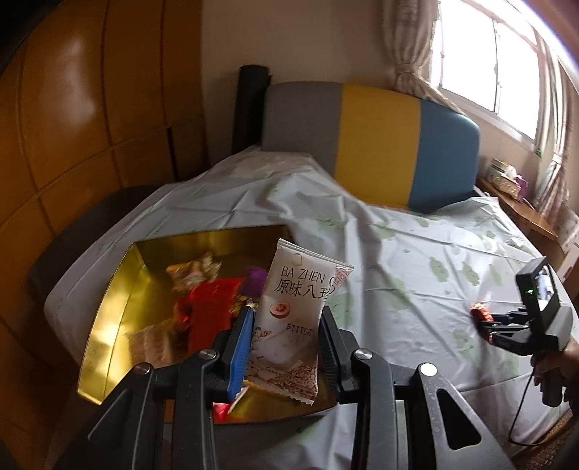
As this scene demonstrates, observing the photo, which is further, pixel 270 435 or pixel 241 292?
pixel 241 292

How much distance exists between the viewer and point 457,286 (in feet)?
1.031

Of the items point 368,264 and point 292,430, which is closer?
point 292,430

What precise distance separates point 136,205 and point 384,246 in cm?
66.6

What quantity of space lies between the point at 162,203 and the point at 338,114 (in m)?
0.824

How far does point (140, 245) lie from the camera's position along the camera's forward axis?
12.80 inches

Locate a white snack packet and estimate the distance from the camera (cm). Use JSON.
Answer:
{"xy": [291, 318], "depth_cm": 10.4}

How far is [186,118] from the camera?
105.2cm

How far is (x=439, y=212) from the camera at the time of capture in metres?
0.851

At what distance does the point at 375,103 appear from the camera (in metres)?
0.783

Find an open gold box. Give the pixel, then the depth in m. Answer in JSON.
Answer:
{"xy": [109, 311], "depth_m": 0.231}

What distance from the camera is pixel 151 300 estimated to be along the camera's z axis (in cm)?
29.2

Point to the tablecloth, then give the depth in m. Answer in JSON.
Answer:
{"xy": [397, 253], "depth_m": 0.375}

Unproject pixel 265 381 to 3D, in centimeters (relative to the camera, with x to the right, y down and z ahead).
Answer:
(-0.9, 6.3, 9.5)

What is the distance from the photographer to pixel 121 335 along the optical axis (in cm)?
23.7

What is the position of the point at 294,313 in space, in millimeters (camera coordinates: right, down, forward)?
(5, 29, 105)

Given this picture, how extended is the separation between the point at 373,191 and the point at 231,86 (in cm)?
105.9

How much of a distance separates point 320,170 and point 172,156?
32.13 inches

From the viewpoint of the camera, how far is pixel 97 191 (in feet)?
2.051

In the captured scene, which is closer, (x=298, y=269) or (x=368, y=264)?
(x=298, y=269)
